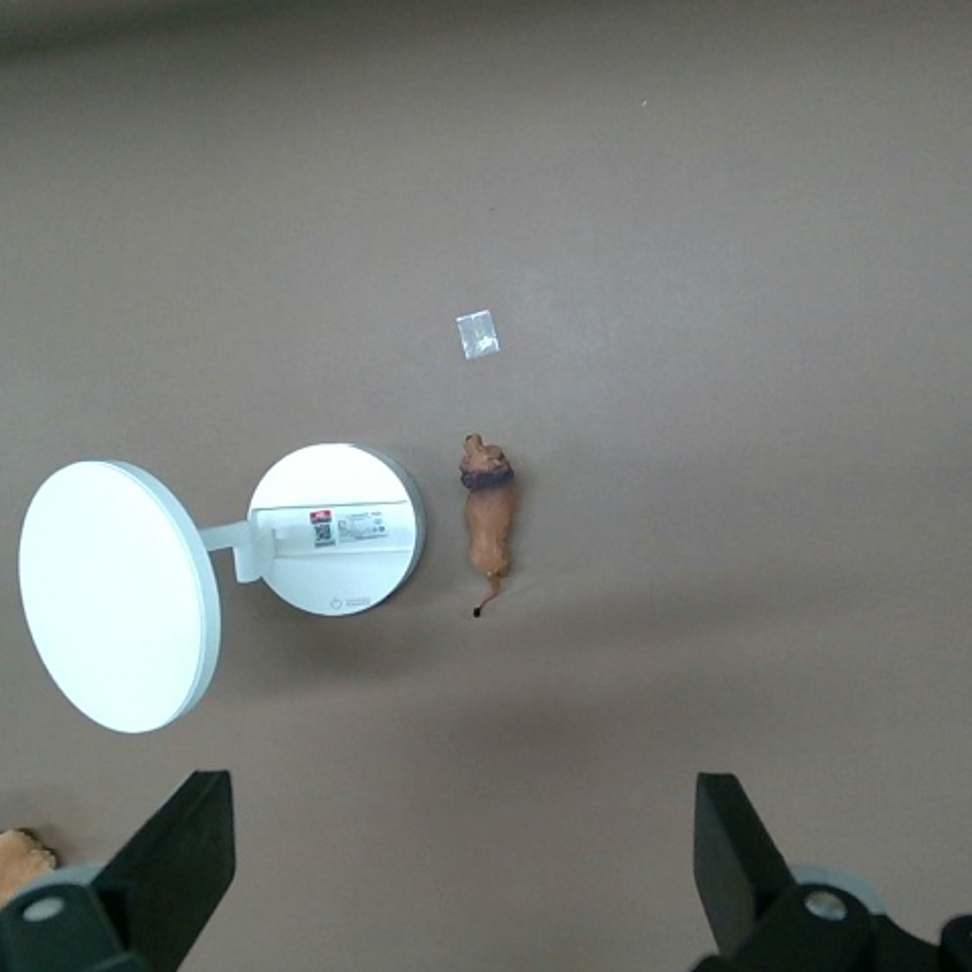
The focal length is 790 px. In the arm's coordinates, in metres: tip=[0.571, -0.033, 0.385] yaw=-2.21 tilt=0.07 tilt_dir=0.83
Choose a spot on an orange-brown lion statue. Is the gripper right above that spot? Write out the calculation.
Orange-brown lion statue: at (489, 521)
Spot straight below the gripper: (544, 537)
Gap right in the picture ≈ -0.032 m
Gap up in the picture ≈ 0.018 m
Picture right, in the arm's axes = (cos(yaw), sin(yaw)) = (cos(-2.21), sin(-2.21)) = (-0.597, -0.803)
Picture up, in the arm's axes = (-sin(yaw), cos(yaw)) = (0.803, -0.597)
Move = gap right × picture right + gap up × picture up = -0.032 × (-0.597, -0.803) + 0.018 × (0.803, -0.597) = (0.034, 0.015) m
Target = tip + move = (0.571, -0.033) + (0.034, 0.015) = (0.605, -0.018) m
Distance to move = √(0.034² + 0.015²) = 0.037 m
Lined up (within 0.02 m)? 0.037 ≥ 0.02, so no
